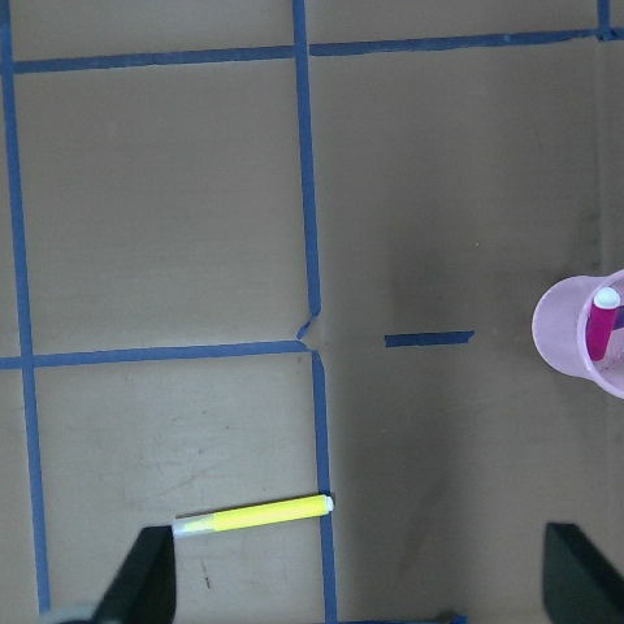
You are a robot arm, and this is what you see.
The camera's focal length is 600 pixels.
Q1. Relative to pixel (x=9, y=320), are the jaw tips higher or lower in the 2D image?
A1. lower

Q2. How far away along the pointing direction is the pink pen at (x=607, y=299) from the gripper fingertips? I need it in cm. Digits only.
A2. 23.0

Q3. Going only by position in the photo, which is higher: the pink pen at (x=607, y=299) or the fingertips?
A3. the pink pen at (x=607, y=299)

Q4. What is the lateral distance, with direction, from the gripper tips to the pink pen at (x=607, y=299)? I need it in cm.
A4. 17.5 to the right

